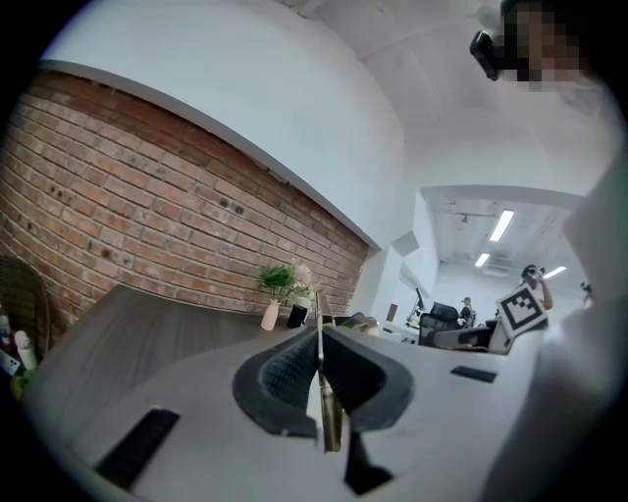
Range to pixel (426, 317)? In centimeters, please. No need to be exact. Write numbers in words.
one hundred twenty-six centimetres
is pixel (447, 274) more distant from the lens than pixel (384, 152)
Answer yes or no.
yes
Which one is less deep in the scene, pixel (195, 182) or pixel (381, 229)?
pixel (195, 182)
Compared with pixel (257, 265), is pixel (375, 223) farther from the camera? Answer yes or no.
yes
